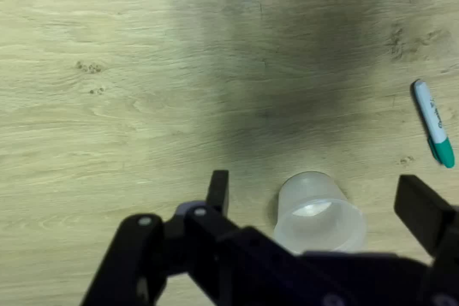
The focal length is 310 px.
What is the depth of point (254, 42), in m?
0.327
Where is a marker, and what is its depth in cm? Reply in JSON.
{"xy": [434, 121], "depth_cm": 36.8}
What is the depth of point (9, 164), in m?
0.391
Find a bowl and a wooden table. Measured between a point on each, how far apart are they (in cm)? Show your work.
Bowl: at (319, 218), depth: about 46.3 cm
Wooden table: at (99, 145), depth: about 38.2 cm
Gap across the image: about 30.5 cm
Depth gap = 46.3 - 38.2 = 8.1 cm
Total distance = sqrt(gap across the image^2 + depth gap^2) = sqrt(30.5^2 + 8.1^2) = 31.6 cm
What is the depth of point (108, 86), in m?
0.343
